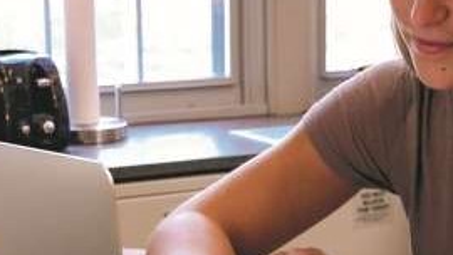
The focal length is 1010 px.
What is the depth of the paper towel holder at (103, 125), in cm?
230.9
